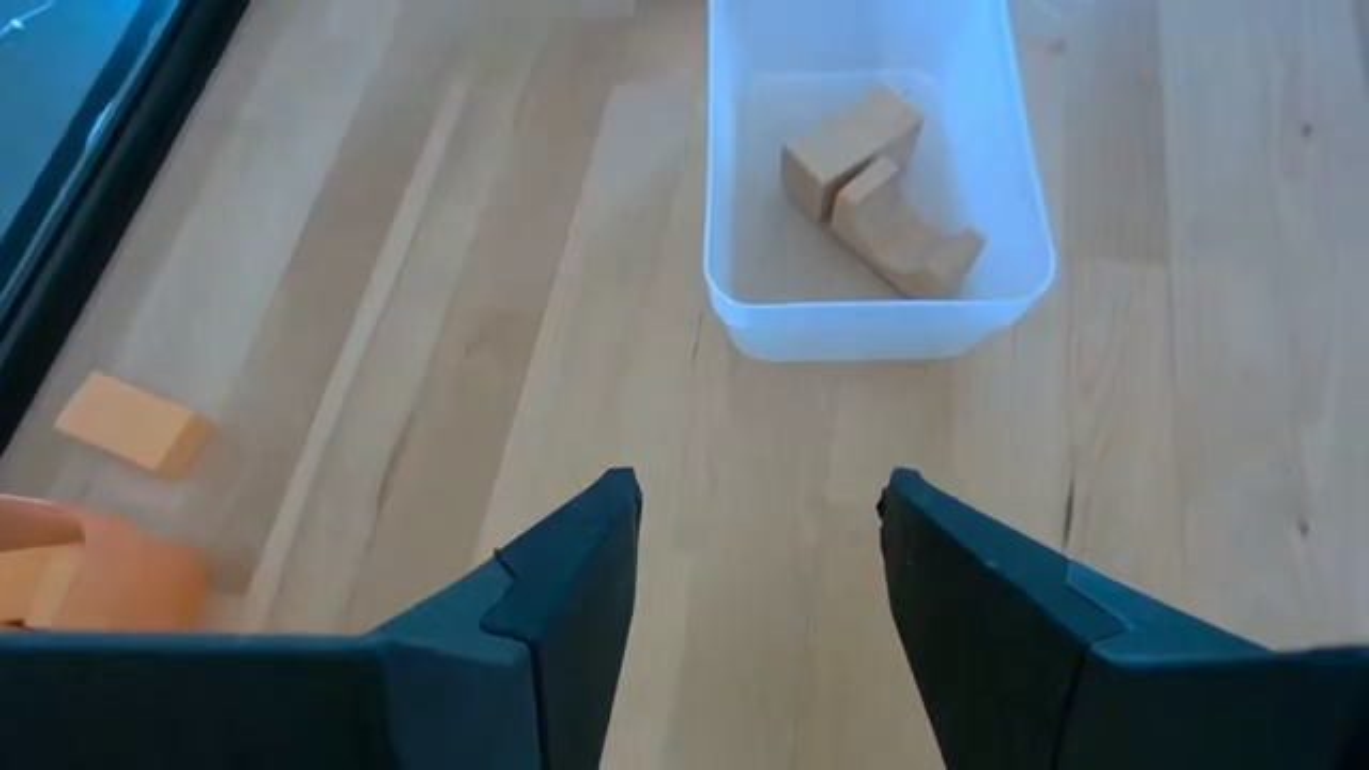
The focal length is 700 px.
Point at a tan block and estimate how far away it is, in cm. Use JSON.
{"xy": [878, 129], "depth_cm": 31.8}
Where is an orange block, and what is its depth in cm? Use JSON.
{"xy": [125, 420], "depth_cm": 31.2}
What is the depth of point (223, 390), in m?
0.326
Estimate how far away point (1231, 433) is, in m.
0.289
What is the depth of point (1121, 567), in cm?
27.1
